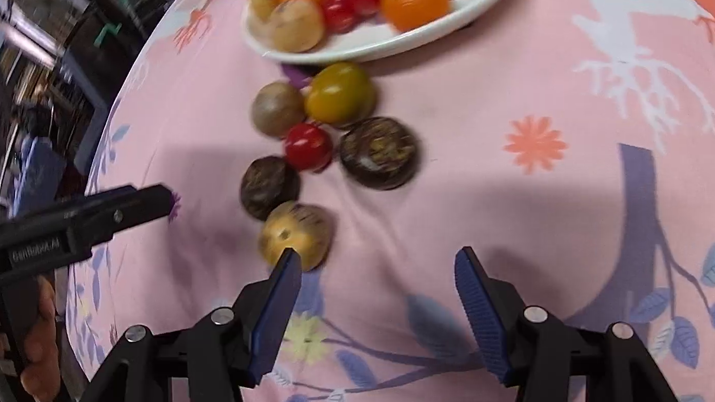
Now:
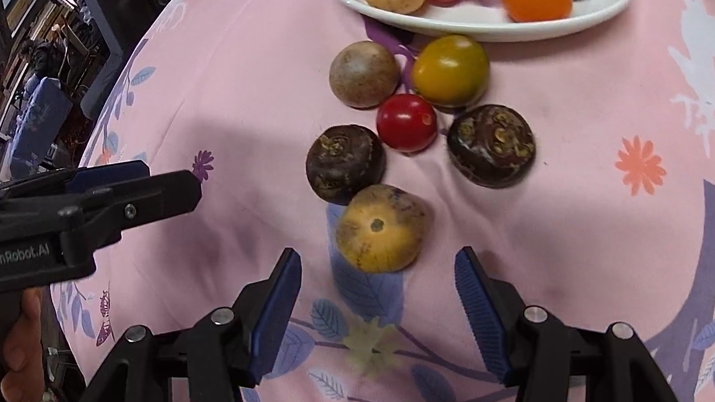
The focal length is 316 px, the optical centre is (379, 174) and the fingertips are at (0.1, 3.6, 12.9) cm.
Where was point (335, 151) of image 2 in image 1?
[258, 179]
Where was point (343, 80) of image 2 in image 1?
[258, 119]
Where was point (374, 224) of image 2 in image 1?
[283, 234]
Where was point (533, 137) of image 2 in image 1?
[416, 138]
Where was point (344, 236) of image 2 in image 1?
[263, 247]
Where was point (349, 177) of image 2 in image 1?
[267, 199]
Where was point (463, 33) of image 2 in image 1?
[348, 58]
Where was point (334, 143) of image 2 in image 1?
[257, 173]
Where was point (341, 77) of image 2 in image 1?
[257, 117]
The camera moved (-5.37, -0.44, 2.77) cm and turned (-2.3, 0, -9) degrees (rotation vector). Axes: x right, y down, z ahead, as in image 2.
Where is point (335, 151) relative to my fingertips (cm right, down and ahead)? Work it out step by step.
In image 1: (258, 179)
Lens distortion: too large to triangulate
Estimated depth ≈ 16.2 cm
Right of the camera = (x − centre x) × depth ÷ focal length = (335 − 379) × 16.2 ÷ 316 = -2.3 cm
Down from the camera = (y − centre y) × depth ÷ focal length = (151 − 174) × 16.2 ÷ 316 = -1.2 cm
Offset = (right, down, depth) − fingertips = (-2.3, -1.2, 16.2) − (0.1, 3.6, 12.9) = (-2.4, -4.8, 3.3) cm
Would the fingertips close on that exact spot? no
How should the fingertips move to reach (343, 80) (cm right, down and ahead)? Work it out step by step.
In image 1: (258, 119)
Lens distortion: too large to triangulate
Estimated depth ≈ 17.1 cm
Right of the camera ≈ -2.0 cm
Down from the camera ≈ -5.3 cm
Offset = (right, down, depth) − fingertips = (-2.0, -5.3, 17.1) − (0.1, 3.6, 12.9) = (-2.1, -8.9, 4.2) cm
Would the fingertips close on that exact spot? no
